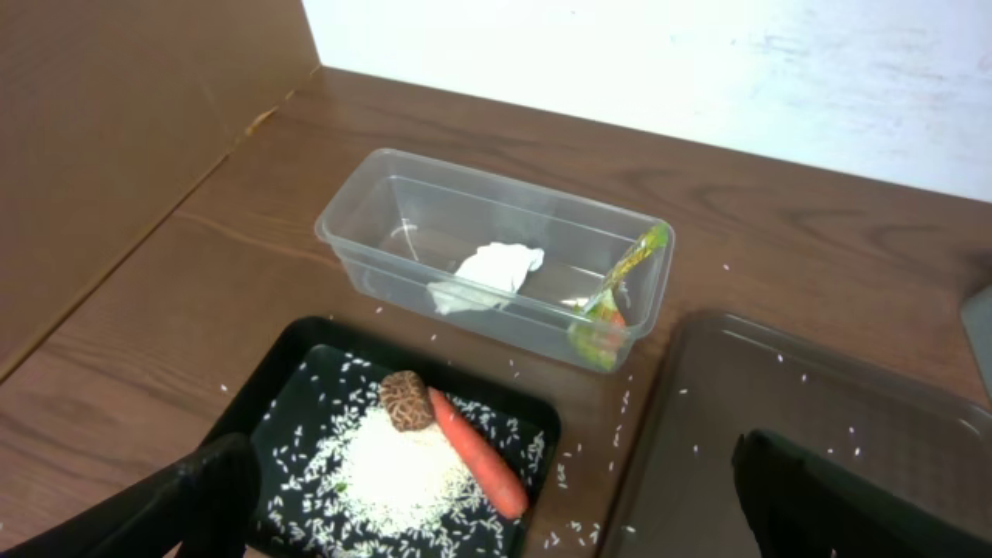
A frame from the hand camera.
The Euclidean distance from the gripper fingertips to the carrot is 33 centimetres.
Centering the tool tip on the black tray @ <315, 341> calls for a sideways translation of 18 centimetres to the left.
The approach-axis offset between the TCP and the black tray @ <315, 341> is 34 centimetres.
